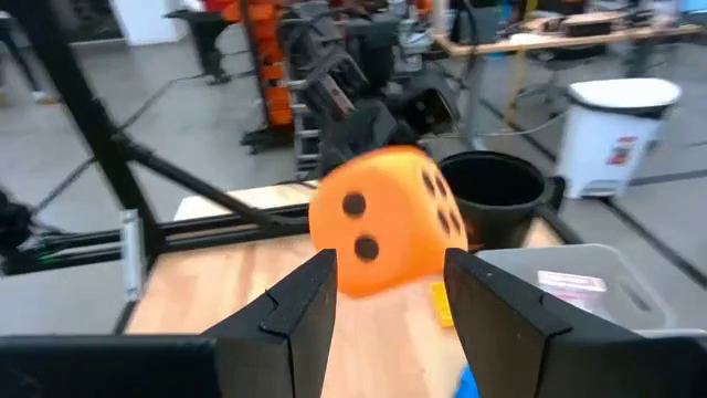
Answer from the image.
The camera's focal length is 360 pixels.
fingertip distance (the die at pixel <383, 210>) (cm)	9.8
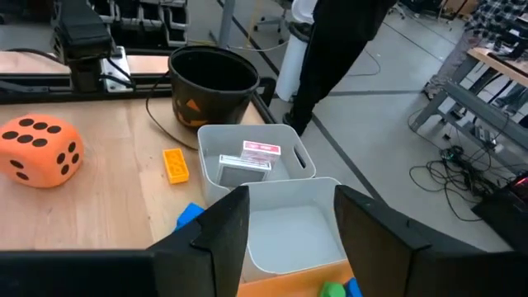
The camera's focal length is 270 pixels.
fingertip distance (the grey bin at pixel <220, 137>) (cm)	40.4
